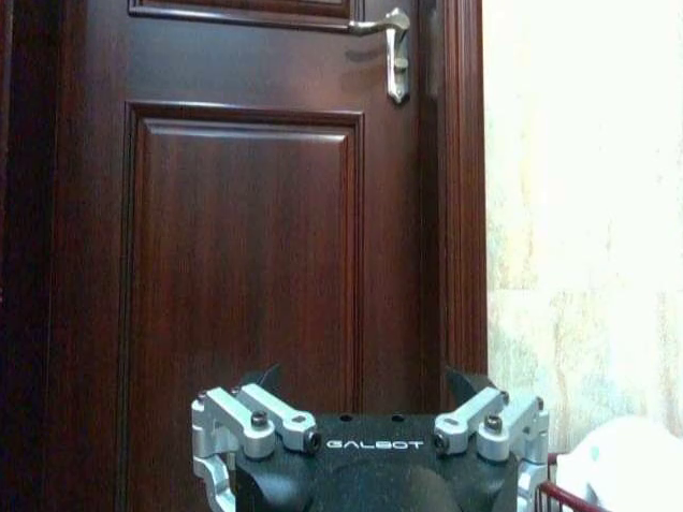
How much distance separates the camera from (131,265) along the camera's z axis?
0.644 meters

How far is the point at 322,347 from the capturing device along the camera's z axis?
67.3 cm

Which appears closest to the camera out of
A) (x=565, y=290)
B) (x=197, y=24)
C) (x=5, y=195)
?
(x=5, y=195)

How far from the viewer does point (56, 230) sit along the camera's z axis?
62.8 centimetres

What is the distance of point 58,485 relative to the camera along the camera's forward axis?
61.0 cm

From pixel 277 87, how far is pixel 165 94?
8.28 inches

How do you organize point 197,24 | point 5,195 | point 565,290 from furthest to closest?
1. point 197,24
2. point 565,290
3. point 5,195

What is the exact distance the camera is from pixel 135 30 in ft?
2.194

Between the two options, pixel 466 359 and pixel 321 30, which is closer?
pixel 466 359

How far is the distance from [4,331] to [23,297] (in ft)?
0.153

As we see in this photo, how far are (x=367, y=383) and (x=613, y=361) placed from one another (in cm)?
45.3

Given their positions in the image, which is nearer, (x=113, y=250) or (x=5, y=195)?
(x=5, y=195)

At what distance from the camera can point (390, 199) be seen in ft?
2.302

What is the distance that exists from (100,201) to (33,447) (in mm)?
326

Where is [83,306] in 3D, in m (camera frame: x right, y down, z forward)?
(-0.463, 0.068, 0.629)

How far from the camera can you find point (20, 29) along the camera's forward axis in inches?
22.50

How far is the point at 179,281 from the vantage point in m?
0.652

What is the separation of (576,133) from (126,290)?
86.4 cm

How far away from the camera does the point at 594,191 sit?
64.5cm

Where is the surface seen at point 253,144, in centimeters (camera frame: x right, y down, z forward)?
(-16.9, -16.3, 68.2)

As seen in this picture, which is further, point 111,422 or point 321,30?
point 321,30

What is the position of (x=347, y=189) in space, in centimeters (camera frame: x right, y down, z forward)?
(1.3, -10.0, 69.5)

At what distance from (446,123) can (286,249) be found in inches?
13.41
